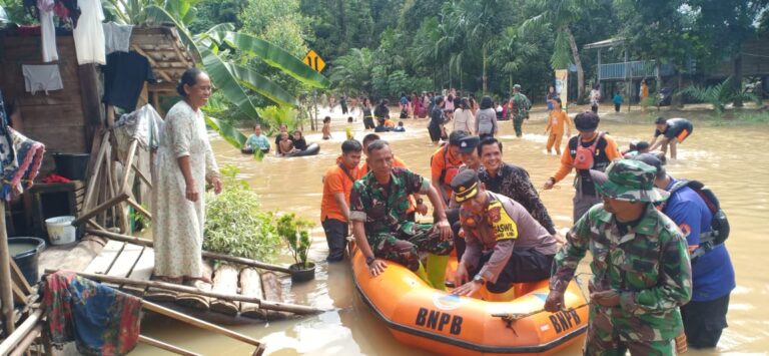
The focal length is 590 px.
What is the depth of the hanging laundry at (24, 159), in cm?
328.1
